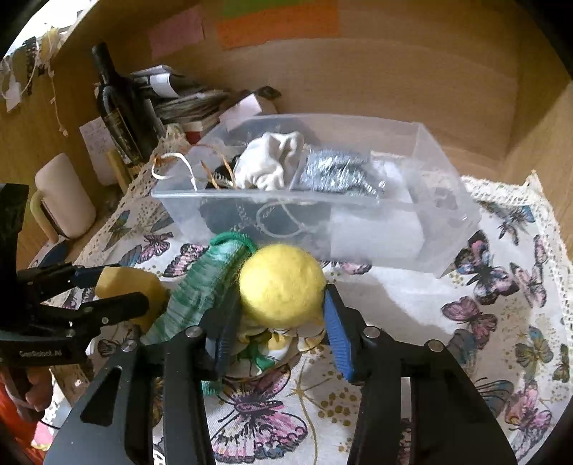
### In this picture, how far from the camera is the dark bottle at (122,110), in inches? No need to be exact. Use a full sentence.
The dark bottle at (122,110) has a depth from the camera of 9 in.

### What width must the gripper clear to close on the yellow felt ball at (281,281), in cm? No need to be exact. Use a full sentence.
The yellow felt ball at (281,281) is roughly 5 cm across.

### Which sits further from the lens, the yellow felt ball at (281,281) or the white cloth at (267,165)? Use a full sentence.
Looking at the white cloth at (267,165) and the yellow felt ball at (281,281), the one further back is the white cloth.

